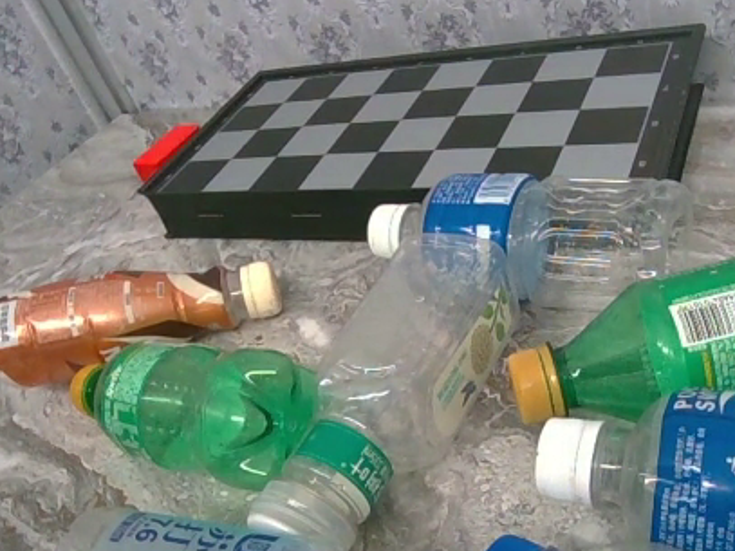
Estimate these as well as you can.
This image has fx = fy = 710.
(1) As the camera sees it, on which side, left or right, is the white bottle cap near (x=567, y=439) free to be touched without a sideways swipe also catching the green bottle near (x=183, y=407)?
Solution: Right
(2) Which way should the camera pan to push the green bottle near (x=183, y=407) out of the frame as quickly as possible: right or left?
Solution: Right
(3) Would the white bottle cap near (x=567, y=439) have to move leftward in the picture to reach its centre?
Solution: Yes
